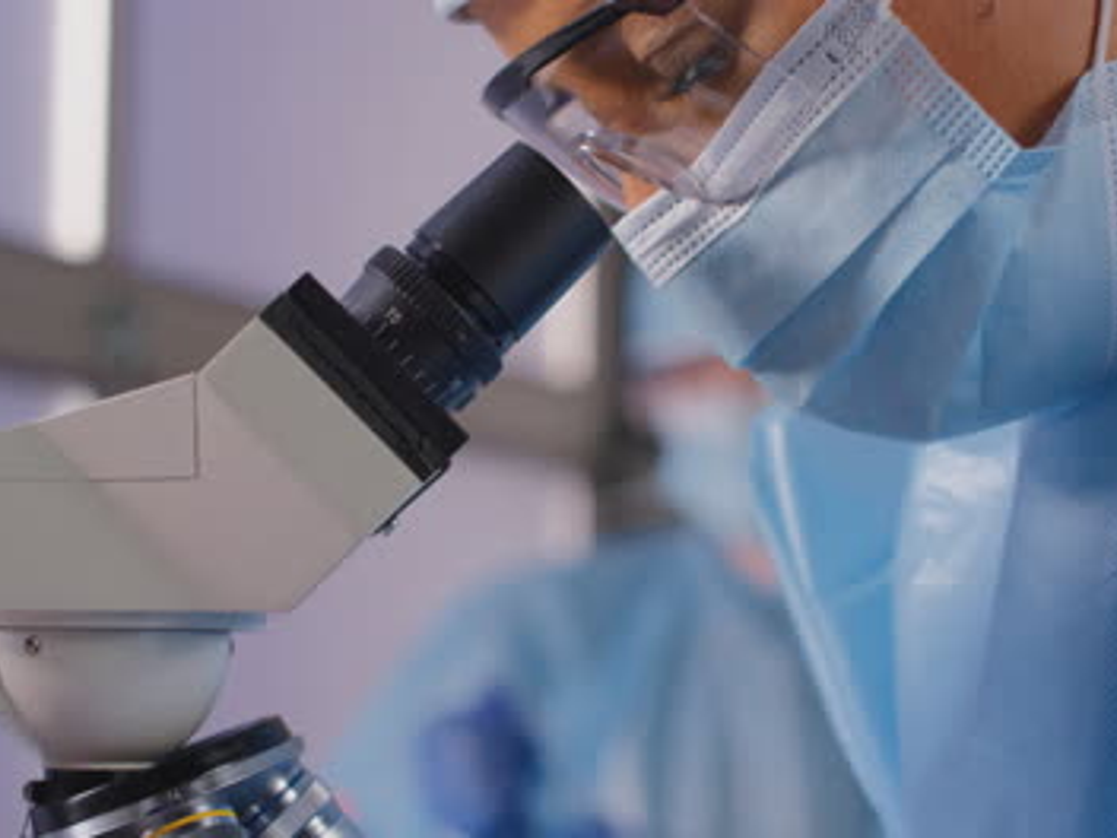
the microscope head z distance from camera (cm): 54.5
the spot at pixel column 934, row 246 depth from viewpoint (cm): 63.2
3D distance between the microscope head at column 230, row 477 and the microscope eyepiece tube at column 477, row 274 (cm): 8.2
